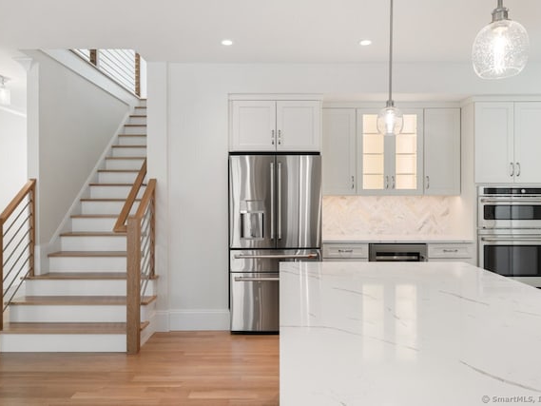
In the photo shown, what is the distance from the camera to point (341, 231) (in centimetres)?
509

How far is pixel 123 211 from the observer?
395cm

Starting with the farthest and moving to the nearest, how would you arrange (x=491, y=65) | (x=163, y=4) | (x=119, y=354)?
(x=119, y=354)
(x=163, y=4)
(x=491, y=65)

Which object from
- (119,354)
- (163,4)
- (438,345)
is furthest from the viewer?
(119,354)

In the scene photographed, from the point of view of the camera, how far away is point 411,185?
4.82 metres

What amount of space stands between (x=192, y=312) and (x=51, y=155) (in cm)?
221

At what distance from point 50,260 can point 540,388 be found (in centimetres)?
454

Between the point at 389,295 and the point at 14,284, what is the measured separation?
20.2 feet

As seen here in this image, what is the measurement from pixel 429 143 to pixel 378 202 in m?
0.87

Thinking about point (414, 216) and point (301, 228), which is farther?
point (414, 216)

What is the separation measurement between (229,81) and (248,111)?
1.20 ft

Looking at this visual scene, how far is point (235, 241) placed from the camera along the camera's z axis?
4.27 meters

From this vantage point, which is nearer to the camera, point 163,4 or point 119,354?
point 163,4

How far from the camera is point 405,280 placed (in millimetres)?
2093

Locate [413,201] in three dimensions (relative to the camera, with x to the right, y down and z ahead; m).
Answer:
(1.68, -0.02, 5.09)

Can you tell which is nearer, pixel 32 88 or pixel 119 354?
pixel 119 354

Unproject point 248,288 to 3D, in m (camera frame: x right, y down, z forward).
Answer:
(-0.21, 0.84, 4.28)

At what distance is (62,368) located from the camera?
3351 mm

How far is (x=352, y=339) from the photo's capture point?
123 centimetres

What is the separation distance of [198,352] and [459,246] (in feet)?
9.24

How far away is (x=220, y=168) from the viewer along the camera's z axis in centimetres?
446

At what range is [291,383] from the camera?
946 mm

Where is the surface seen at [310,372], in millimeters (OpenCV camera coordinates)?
(92, 390, 1001)
